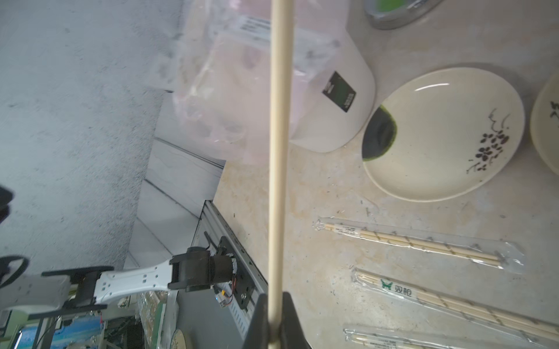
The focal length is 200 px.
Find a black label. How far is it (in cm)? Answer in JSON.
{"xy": [338, 91], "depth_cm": 24.0}
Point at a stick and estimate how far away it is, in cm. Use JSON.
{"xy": [282, 96], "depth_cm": 5.5}
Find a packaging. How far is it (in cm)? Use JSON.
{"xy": [499, 255], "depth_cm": 18.5}
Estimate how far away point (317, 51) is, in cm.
14.7
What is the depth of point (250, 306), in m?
0.439
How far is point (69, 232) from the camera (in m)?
0.534
